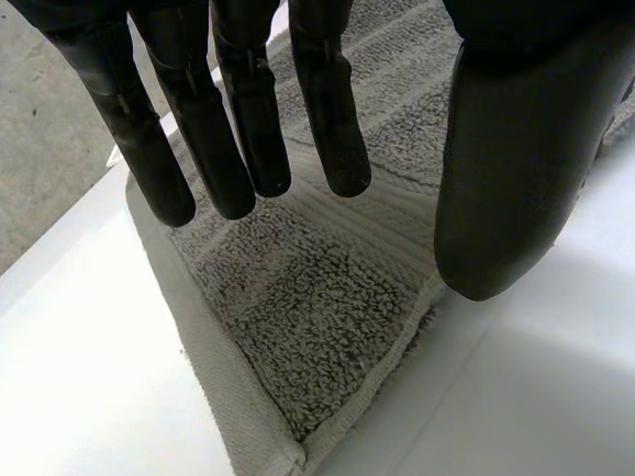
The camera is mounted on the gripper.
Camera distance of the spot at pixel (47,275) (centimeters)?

41.4

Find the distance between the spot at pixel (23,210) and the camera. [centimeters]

50.1

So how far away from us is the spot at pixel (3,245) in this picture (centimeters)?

49.6

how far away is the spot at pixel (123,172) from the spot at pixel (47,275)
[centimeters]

15.3

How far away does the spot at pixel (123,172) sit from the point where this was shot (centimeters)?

51.0

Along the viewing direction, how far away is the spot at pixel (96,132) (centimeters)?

53.0

